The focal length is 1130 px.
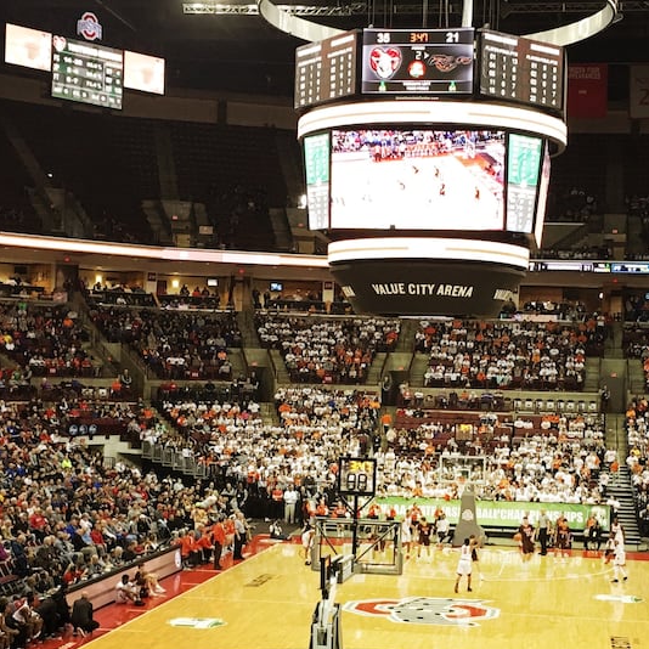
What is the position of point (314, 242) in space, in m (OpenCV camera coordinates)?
(-0.37, -3.10, 42.79)

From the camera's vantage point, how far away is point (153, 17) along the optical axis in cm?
3614

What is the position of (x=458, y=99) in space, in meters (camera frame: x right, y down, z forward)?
(1.61, -2.69, 13.46)

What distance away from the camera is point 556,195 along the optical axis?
4259 cm

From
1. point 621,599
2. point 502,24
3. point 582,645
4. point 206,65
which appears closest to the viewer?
point 582,645

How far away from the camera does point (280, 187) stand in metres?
44.1

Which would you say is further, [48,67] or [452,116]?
[48,67]

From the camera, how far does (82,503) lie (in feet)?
76.5

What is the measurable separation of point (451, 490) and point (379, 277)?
50.0 ft

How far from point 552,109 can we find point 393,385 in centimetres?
2463

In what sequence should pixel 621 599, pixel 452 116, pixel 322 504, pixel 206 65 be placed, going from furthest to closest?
pixel 206 65 → pixel 322 504 → pixel 621 599 → pixel 452 116

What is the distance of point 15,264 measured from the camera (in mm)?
44433

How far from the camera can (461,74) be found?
44.2ft

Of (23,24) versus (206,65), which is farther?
(206,65)

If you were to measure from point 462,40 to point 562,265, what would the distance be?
81.8 feet

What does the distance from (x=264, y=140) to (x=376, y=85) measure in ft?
103

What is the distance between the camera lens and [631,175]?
43.1 m

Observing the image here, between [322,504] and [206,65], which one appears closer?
[322,504]

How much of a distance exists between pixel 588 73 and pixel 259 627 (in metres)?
23.4

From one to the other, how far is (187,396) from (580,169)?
17.8 m

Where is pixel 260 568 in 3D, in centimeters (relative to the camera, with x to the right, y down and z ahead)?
(-137, 528, 2439)

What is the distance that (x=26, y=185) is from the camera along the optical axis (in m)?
41.2

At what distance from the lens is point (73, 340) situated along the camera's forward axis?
3848cm
